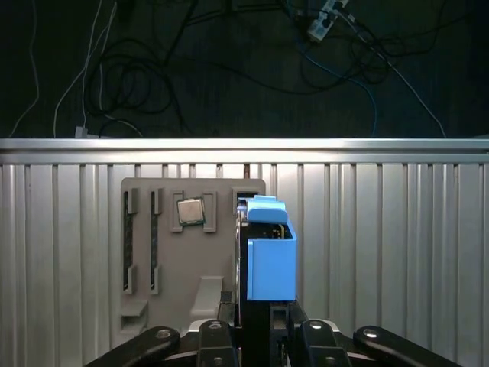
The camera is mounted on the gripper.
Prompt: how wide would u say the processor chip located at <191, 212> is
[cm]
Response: Best guess: 3.5 centimeters.

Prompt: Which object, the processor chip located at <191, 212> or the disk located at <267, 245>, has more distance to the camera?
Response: The processor chip, I'd say.

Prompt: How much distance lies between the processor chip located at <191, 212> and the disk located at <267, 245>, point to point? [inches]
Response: Estimated: 12.6 inches.

